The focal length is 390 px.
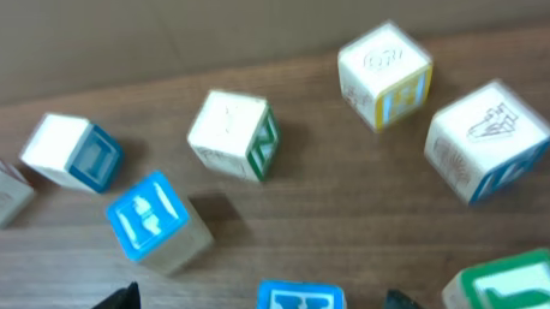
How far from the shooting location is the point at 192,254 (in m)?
0.18

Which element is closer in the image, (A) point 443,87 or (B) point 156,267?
(B) point 156,267

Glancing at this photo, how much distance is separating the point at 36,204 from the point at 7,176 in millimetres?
23

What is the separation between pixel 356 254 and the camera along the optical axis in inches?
6.60

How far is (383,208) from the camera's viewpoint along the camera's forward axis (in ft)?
0.57

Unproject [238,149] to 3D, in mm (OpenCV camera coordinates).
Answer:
(-16, -2, 171)

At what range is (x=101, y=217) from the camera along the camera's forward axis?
0.670 feet

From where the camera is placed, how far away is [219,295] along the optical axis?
17.1 cm

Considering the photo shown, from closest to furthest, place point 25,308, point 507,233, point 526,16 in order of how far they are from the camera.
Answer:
point 507,233, point 25,308, point 526,16

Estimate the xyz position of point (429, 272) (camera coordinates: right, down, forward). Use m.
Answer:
(0.062, 0.048, 0.158)

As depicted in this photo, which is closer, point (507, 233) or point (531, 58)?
point (507, 233)

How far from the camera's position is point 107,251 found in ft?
0.63

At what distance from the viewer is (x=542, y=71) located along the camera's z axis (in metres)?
0.19

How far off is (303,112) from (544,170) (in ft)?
0.37

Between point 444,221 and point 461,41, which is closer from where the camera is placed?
point 444,221

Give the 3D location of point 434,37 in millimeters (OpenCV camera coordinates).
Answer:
(87, -64, 218)

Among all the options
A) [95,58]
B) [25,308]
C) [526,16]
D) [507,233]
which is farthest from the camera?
[95,58]

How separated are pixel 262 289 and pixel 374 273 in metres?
0.05

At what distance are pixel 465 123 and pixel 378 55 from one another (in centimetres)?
5.0

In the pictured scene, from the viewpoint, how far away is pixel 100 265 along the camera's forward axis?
0.19 m

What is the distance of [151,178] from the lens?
0.560 ft

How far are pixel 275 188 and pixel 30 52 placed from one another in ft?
0.56

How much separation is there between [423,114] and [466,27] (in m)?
0.06
